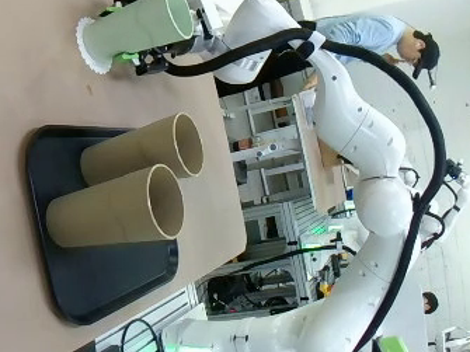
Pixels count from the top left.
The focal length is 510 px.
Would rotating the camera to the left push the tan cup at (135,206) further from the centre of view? no
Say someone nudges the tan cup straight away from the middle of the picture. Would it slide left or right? left
